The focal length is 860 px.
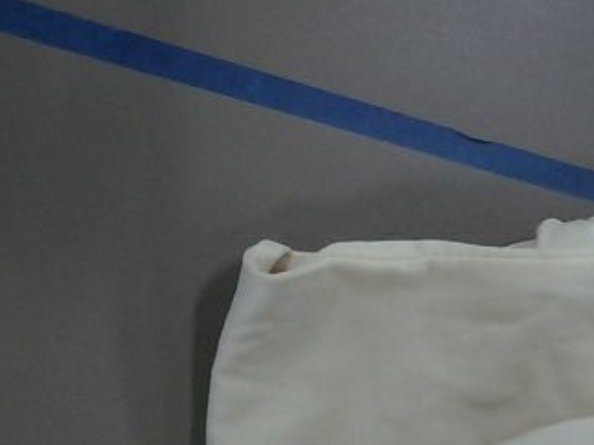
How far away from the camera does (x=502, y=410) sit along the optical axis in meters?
0.247

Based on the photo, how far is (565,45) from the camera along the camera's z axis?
0.273 meters

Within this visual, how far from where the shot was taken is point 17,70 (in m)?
0.235

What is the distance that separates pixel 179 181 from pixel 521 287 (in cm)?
10.2

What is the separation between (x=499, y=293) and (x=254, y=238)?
71 millimetres

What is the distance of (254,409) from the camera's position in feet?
0.780

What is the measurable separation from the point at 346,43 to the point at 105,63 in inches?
2.74

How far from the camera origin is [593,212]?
0.890ft

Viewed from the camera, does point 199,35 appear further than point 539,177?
No

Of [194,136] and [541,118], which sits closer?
[194,136]

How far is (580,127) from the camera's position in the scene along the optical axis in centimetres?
27.2

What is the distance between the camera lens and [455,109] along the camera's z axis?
0.262 meters

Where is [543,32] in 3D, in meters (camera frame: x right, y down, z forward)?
(0.081, -0.062, 0.271)

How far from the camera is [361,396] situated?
0.241 meters

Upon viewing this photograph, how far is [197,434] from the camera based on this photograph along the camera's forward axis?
0.239 m

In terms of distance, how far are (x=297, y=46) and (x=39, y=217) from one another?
86mm

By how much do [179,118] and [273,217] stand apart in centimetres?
3.8

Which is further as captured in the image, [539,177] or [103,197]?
[539,177]

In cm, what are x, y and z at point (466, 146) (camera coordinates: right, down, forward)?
(5.3, -2.4, 26.2)

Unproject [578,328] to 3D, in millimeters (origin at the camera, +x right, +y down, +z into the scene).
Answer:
(82, 31, 247)

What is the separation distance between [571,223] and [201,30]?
12.3cm
